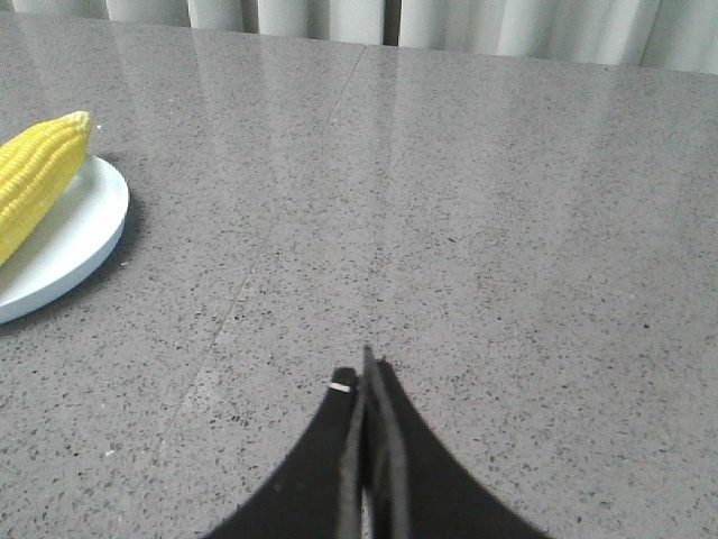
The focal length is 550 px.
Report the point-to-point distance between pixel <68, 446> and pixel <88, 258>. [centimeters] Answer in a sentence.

The actual distance between pixel <68, 446> and pixel <88, 258> is close to 11 centimeters.

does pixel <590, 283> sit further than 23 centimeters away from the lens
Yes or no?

yes

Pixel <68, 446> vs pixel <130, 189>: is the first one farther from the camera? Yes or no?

no

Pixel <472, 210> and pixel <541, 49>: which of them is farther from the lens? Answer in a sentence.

Depth comparison of pixel <472, 210> and pixel <541, 49>: the farther is pixel <541, 49>.

